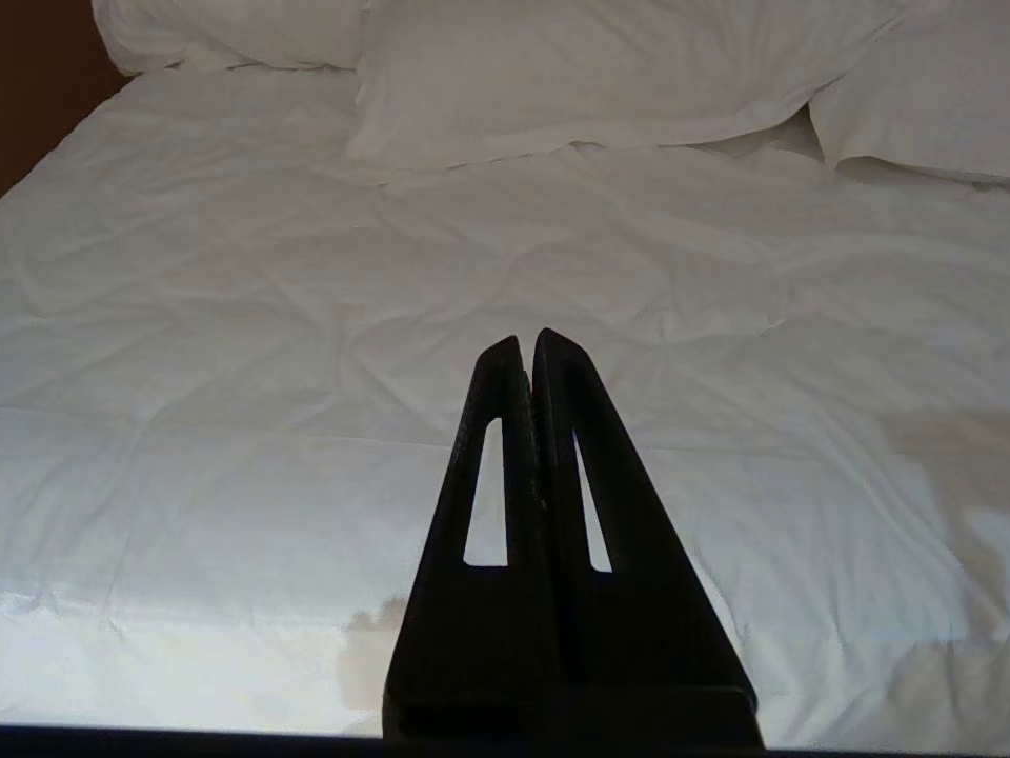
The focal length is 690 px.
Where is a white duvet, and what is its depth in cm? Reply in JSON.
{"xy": [123, 427], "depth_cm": 57.9}
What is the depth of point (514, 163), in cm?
90.5
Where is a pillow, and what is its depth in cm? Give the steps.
Location: (497, 77)
Edges: (361, 84), (824, 84)
Apparent span = 824 - 361 = 463 px
True span ≈ 60.7 cm
Depth = focal length * true span / apparent span = 690 * 60.7 / 463 = 90.5 cm
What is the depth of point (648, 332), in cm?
65.8
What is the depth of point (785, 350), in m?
0.632
